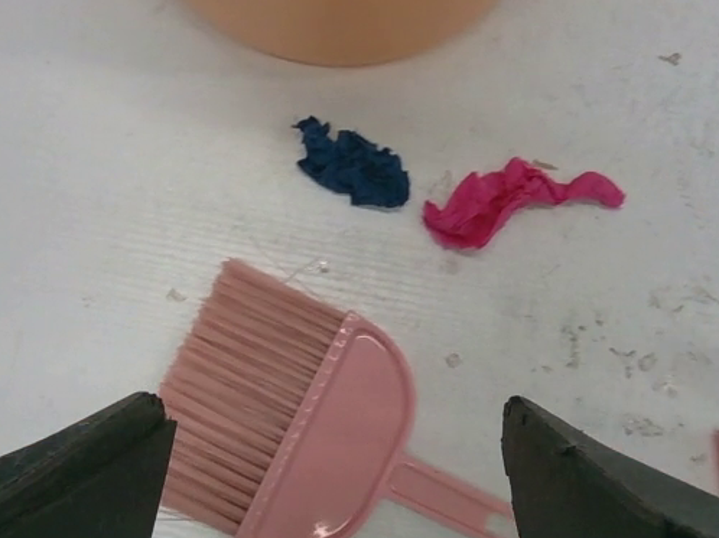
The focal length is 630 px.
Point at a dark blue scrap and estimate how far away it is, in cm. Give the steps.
Location: (345, 163)
Edge pixels: (303, 144), (409, 195)
Size in pixels = sqrt((409 - 303)^2 + (195 - 144)^2) = 118 px
Real size ≈ 5.5 cm
Depth = focal length * real size / size in pixels = 630 * 5.5 / 118 = 29.4 cm
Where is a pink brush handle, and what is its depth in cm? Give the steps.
Location: (422, 486)
Edge pixels: (450, 526), (470, 485)
Size in pixels = sqrt((470 - 450)^2 + (526 - 485)^2) = 46 px
Real size ≈ 2.2 cm
Depth = focal length * real size / size in pixels = 630 * 2.2 / 46 = 30.1 cm
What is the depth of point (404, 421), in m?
0.302
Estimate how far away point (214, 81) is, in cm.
30.7
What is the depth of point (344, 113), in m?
0.311
